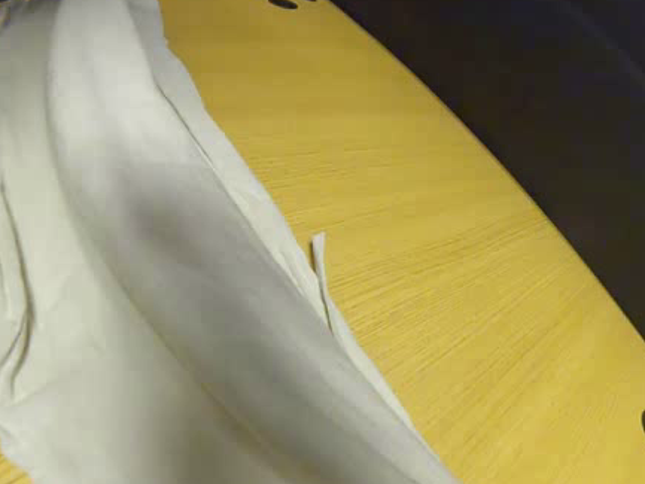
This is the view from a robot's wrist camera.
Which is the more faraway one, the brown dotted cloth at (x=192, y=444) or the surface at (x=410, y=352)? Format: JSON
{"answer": null}
